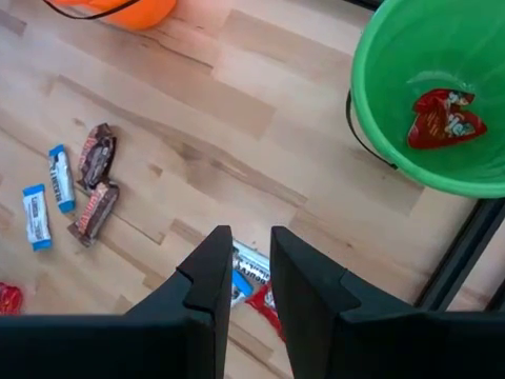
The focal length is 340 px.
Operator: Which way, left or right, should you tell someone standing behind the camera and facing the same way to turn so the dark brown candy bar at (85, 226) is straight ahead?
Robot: Left
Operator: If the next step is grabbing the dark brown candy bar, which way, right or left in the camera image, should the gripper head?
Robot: Left
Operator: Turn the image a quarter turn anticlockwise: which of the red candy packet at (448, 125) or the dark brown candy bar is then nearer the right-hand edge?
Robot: The dark brown candy bar
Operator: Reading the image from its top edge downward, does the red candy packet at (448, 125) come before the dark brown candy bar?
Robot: Yes
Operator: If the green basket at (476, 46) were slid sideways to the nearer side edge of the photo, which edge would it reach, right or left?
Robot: Right
